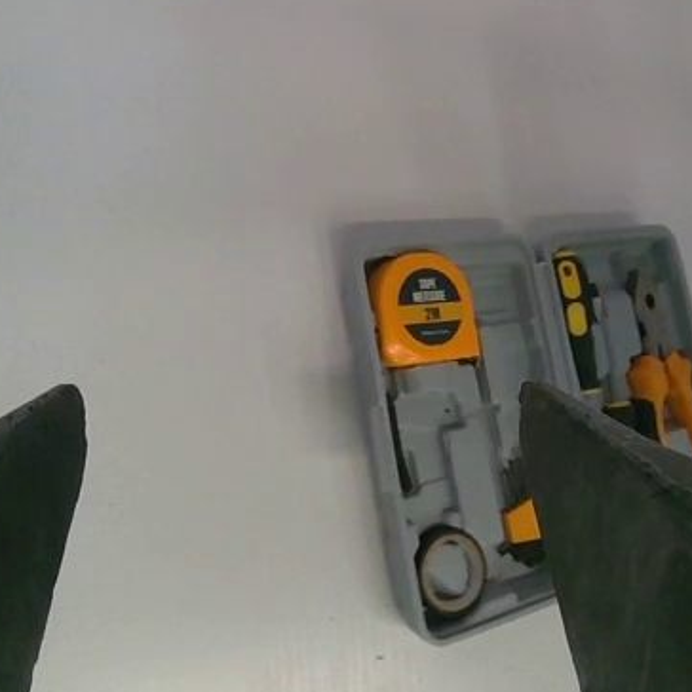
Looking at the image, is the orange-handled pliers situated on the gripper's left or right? Right
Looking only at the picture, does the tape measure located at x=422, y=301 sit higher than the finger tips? Yes
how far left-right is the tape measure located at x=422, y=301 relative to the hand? Right: 6.0 cm
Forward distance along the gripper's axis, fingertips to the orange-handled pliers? 17.8 cm
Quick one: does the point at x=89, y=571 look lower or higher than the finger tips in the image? Lower
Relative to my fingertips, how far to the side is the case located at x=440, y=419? Right: 7.0 cm
